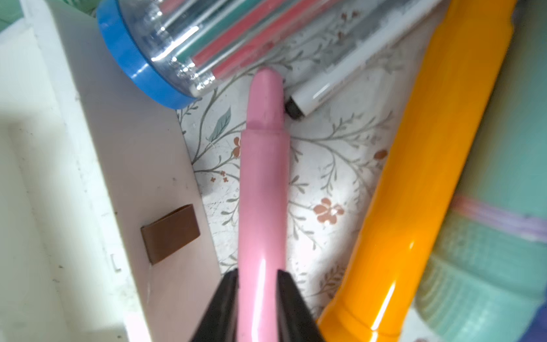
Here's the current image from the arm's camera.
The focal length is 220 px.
The white marker at (363, 50) lies at roughly 13 centimeters from the camera.
As the crow flies, the blue lid at (130, 54) to the pink microphone at (263, 187) is 10 centimeters.
From where the picture was taken, the pink microphone at (263, 187) is about 13 centimeters away.
Looking at pixel (290, 166) and the blue lid at (130, 54), the camera sits closer to the blue lid at (130, 54).
The 3D distance between pixel (133, 43) and the white marker at (363, 50) comes to 12 centimeters.
